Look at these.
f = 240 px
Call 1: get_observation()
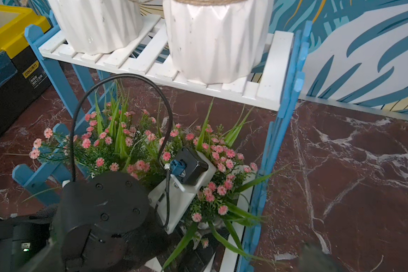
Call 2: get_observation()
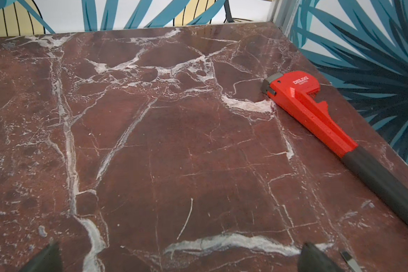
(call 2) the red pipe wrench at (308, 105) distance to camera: 0.269m
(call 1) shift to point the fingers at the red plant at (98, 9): Left: 0.078m / up: 0.075m
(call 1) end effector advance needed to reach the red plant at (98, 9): 0.181m
